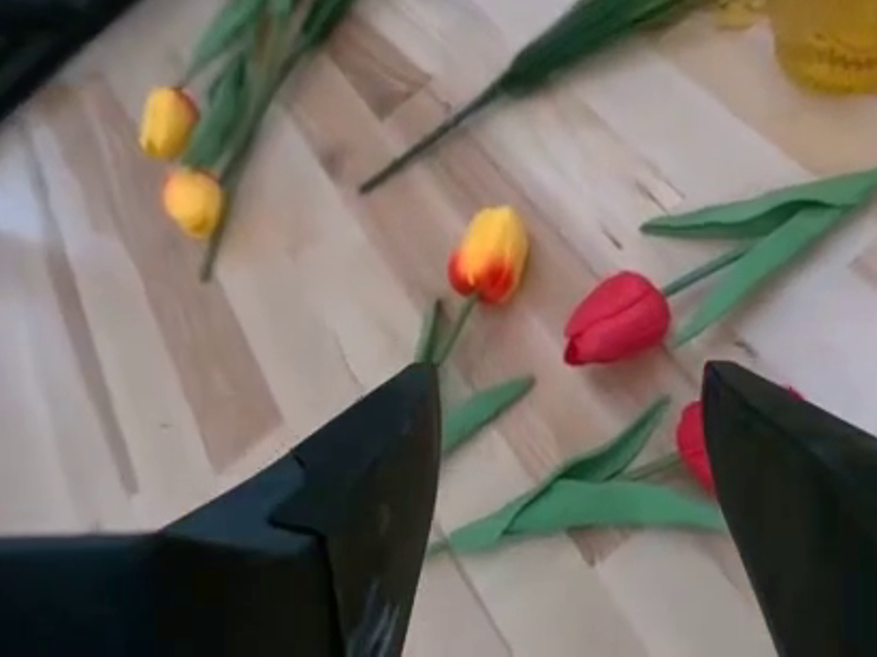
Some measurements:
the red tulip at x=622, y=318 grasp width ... 4.0 centimeters
